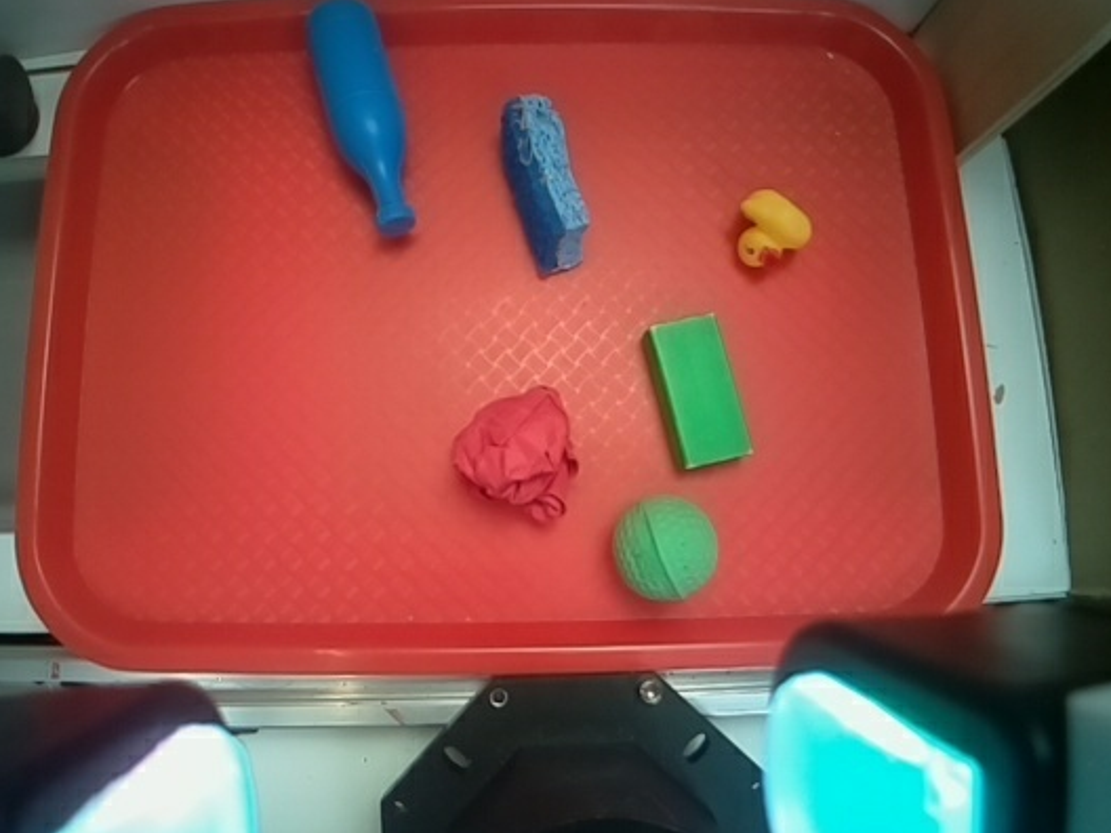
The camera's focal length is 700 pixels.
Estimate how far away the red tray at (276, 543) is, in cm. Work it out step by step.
Real span ~ 40.9 cm
Opposite edges: (32, 333), (977, 333)
Span in pixels = 977 - 32 = 945 px
Depth = focal length * real span / span in pixels = 700 * 40.9 / 945 = 30.3 cm
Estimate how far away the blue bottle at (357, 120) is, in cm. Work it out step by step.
Real span ~ 3.1 cm
Opposite edges: (331, 128), (402, 107)
Span in pixels = sqrt((402 - 331)**2 + (128 - 107)**2) = 74 px
Depth = focal length * real span / span in pixels = 700 * 3.1 / 74 = 29.3 cm
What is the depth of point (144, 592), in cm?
28.6
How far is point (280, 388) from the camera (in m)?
0.297
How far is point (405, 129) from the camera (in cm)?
29.4
